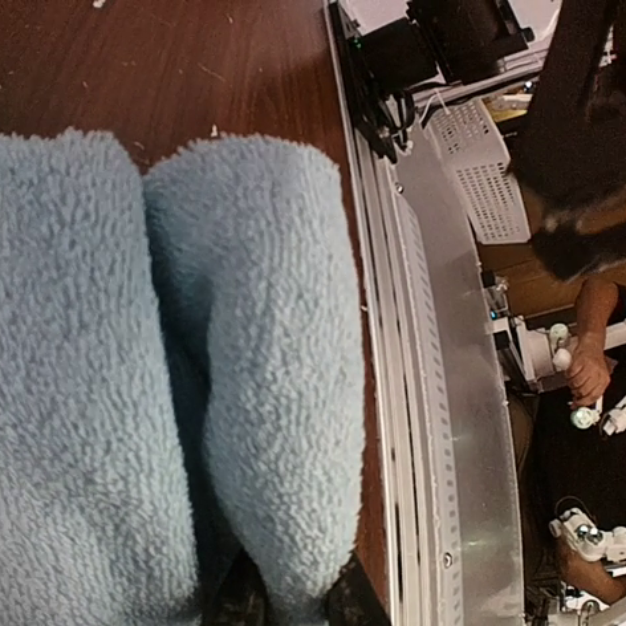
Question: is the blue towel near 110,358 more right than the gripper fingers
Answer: No.

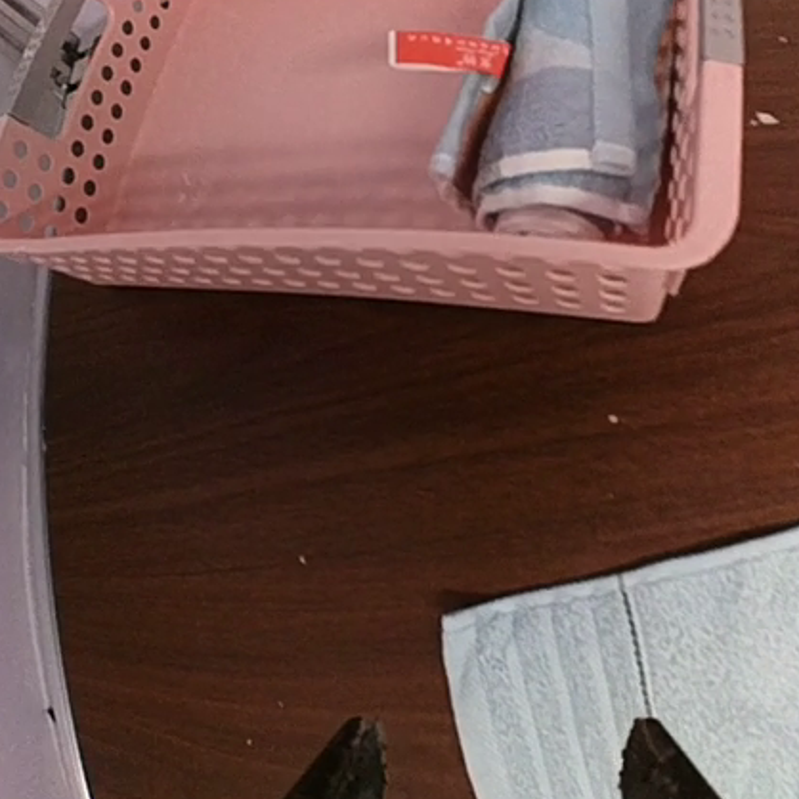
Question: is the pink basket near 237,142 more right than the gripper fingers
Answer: No.

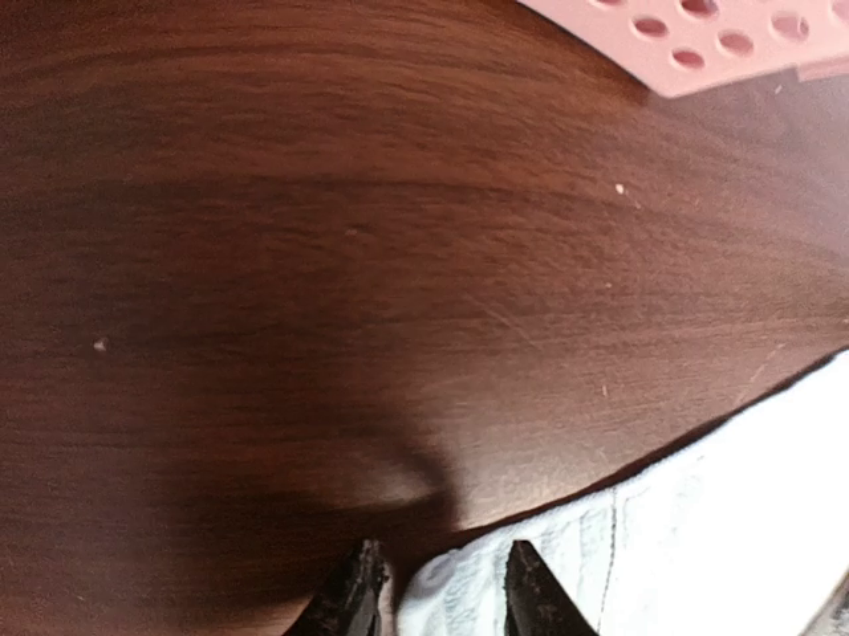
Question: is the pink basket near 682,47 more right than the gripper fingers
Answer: Yes.

